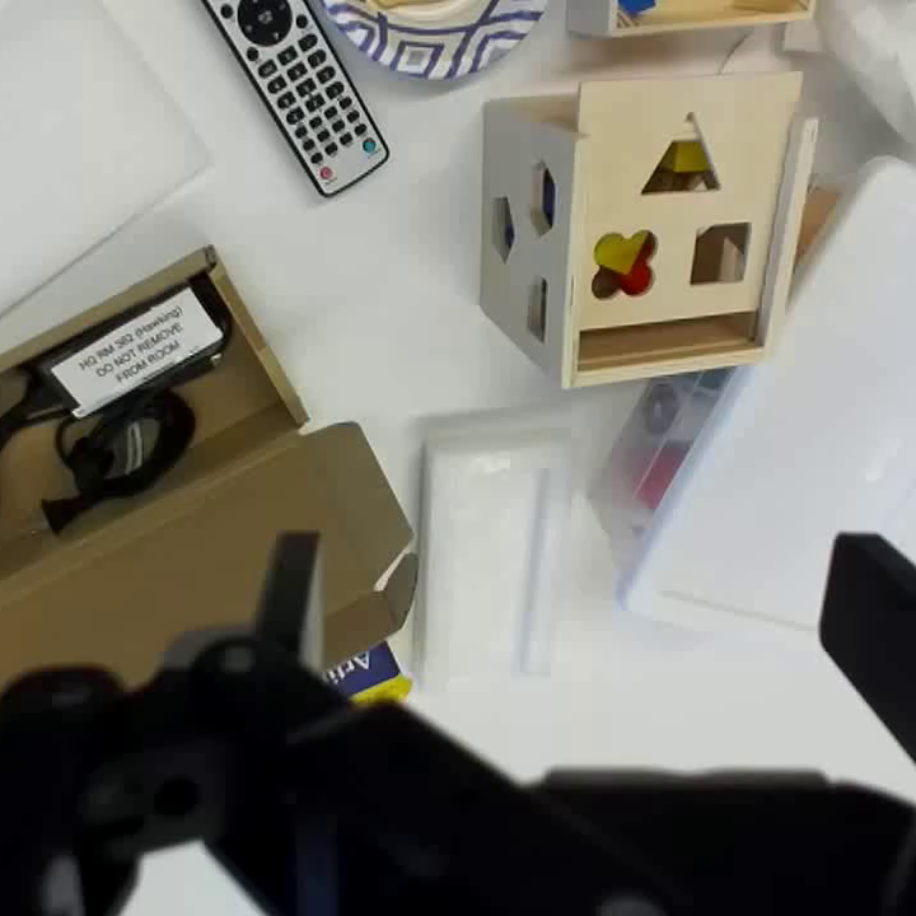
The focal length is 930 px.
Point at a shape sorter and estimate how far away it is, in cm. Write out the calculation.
Location: (673, 211)
Opposite edges: (481, 241), (801, 220)
Apparent span = sqrt((801 - 481)**2 + (241 - 220)**2) = 321 px
True span ~ 19.3 cm
Distance from the camera = focal length * true span / apparent span = 930 * 19.3 / 321 = 55.9 cm
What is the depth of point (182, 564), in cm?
59.0
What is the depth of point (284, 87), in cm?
53.7
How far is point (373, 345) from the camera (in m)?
0.646
